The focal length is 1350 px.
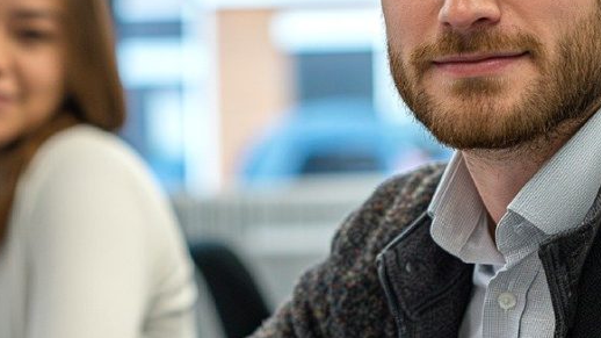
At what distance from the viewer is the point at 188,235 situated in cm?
450

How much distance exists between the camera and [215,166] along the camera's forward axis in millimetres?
5019

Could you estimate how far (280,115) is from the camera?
16.5ft

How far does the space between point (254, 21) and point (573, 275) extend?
4020 mm

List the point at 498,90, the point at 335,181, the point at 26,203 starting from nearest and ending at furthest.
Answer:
the point at 498,90, the point at 26,203, the point at 335,181

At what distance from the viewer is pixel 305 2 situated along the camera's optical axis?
5019 millimetres

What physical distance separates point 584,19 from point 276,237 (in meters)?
3.43

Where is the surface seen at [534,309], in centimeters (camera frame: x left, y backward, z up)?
(-19, -110, -11)

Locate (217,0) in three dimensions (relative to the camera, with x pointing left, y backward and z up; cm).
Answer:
(31, -499, 62)

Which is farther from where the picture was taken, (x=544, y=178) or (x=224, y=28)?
(x=224, y=28)

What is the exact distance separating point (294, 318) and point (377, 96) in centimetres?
383

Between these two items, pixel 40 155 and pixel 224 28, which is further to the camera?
pixel 224 28

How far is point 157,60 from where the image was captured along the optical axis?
4932 mm

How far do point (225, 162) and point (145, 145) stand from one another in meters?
0.30

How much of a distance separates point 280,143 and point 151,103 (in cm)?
49

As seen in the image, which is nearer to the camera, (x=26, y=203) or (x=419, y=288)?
(x=419, y=288)

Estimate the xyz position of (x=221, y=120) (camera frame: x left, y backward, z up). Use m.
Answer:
(0.29, -4.99, 0.18)

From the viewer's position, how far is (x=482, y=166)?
1182mm

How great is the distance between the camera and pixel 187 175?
197 inches

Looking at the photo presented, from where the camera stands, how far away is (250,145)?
502 cm

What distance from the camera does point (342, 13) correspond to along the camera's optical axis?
5007mm

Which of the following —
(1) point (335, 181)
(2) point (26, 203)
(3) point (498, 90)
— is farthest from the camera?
(1) point (335, 181)

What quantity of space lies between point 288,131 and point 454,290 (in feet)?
12.6
